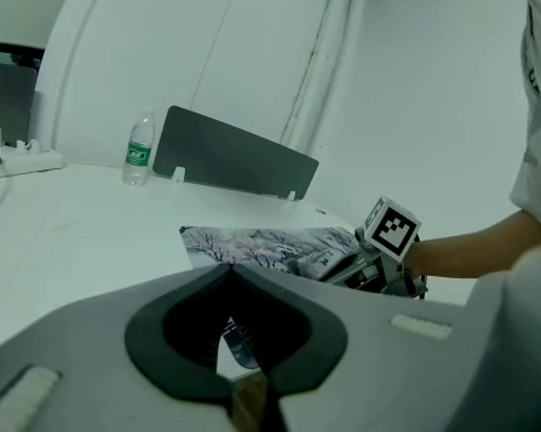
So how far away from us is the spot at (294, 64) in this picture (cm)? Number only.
72.4

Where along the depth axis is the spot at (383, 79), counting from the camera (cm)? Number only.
85.8

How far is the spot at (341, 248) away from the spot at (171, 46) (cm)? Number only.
94.6

